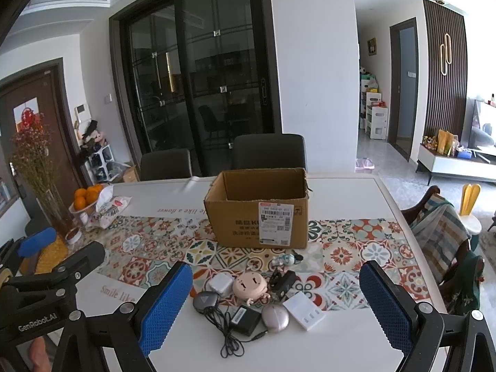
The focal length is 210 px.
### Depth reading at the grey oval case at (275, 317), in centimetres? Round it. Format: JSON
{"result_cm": 34}

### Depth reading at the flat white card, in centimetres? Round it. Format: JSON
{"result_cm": 35}

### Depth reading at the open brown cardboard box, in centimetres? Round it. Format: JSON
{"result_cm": 45}

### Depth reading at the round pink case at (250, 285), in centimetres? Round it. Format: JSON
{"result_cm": 39}

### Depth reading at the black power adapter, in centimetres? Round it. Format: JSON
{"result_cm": 34}

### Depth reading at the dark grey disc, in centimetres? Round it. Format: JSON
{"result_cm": 37}

